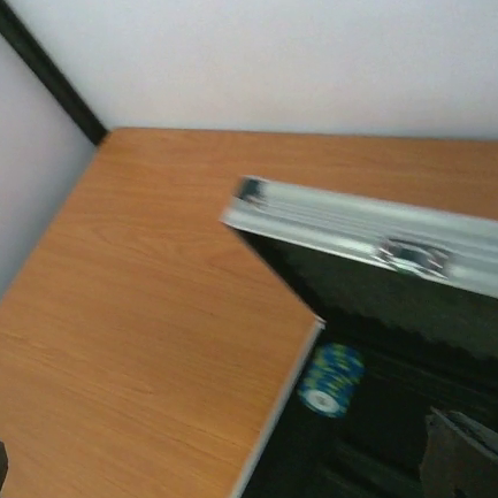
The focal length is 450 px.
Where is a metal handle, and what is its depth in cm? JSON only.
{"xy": [410, 258], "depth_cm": 19.6}
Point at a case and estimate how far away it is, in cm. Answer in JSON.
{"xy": [451, 304], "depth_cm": 26.5}
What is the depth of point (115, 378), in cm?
52.1
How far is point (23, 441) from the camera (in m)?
0.528
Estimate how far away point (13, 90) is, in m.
0.680
